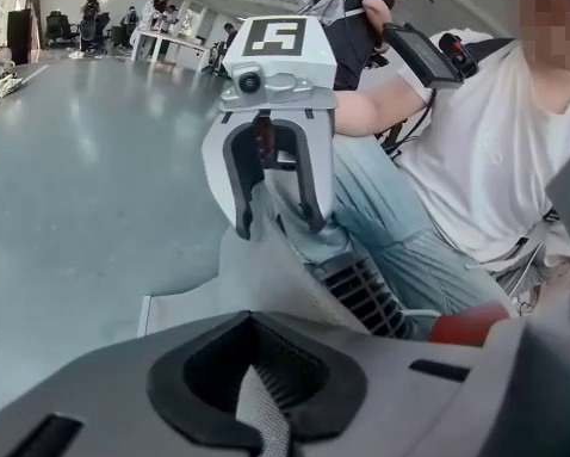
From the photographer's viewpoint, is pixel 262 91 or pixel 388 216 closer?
pixel 262 91

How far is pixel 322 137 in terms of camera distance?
0.394 ft

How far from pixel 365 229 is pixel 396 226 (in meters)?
0.067

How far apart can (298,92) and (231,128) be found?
2.38 inches

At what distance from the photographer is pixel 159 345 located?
0.057m

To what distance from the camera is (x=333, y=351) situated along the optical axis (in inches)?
2.55

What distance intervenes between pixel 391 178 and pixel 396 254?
0.161 m

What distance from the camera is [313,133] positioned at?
4.86 inches

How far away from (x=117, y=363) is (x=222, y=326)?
0.054 meters

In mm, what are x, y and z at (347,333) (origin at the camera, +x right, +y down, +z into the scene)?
(30, 48, 76)

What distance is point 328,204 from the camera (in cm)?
10.6

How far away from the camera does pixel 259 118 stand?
5.27 inches

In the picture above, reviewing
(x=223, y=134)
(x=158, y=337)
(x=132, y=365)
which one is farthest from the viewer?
(x=223, y=134)

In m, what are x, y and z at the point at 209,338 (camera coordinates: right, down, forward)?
(-0.034, 0.053, 0.073)

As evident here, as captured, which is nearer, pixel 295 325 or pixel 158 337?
pixel 158 337

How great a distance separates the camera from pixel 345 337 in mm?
74

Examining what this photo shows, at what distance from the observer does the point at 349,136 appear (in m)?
0.357

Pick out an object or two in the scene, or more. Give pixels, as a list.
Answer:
- grey dust bag (279, 254)
